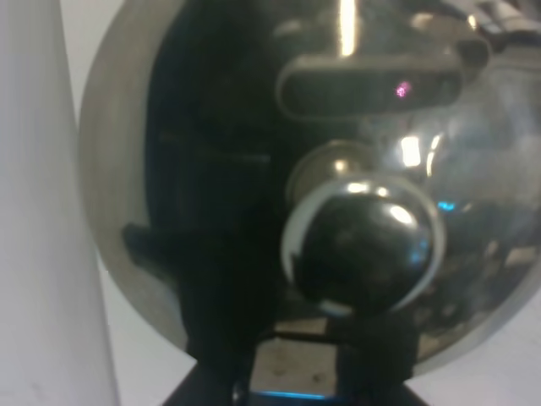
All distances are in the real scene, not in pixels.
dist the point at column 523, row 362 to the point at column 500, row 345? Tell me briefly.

Approximately 10 millimeters.

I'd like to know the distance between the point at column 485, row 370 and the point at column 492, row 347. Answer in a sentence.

I'd say 13 millimeters.

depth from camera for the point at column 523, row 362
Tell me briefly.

Close to 203 millimeters.

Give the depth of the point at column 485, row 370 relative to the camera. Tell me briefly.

213 millimeters or so.

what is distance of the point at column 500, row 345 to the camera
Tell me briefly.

205 millimeters from the camera.

